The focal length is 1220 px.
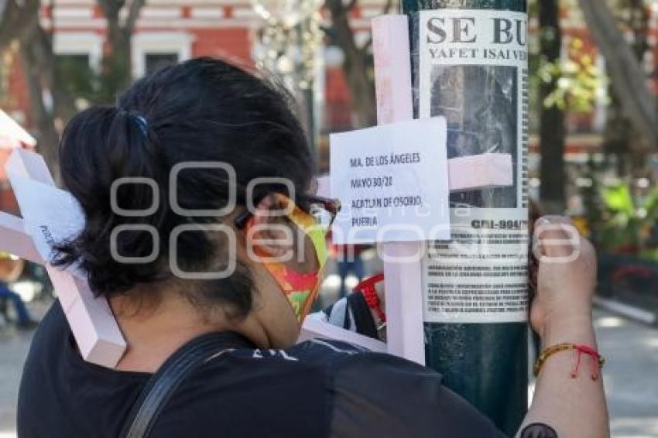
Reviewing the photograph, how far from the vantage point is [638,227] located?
62.2 feet

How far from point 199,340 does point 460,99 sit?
66cm

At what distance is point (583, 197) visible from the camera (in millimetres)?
20328

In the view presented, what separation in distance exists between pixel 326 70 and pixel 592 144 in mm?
9008

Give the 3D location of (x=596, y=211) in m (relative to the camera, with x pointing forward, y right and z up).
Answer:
(19.98, 4.38, 0.12)

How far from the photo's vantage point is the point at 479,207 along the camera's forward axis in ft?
6.75

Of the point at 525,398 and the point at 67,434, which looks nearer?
the point at 67,434

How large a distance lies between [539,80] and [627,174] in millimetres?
3897

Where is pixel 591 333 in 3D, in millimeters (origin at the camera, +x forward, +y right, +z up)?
(1928, 415, -180)

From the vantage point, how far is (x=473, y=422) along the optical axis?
165cm

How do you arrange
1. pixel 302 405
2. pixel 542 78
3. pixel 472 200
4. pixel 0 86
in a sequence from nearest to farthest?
1. pixel 302 405
2. pixel 472 200
3. pixel 542 78
4. pixel 0 86

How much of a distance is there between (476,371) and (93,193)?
0.74m

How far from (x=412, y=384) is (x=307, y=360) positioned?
146mm

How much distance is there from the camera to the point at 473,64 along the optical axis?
2.07m

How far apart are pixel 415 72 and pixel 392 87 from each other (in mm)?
52

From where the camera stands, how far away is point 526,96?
2113 mm

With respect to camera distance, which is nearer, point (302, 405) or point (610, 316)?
point (302, 405)

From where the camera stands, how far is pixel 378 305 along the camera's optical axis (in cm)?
234

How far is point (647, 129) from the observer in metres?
12.5

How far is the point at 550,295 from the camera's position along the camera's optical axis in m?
1.98

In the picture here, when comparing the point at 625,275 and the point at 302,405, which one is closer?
the point at 302,405

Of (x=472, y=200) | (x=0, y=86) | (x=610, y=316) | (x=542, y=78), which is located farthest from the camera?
(x=0, y=86)

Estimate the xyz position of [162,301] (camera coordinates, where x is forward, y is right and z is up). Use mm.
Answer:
(1783, -244, -120)
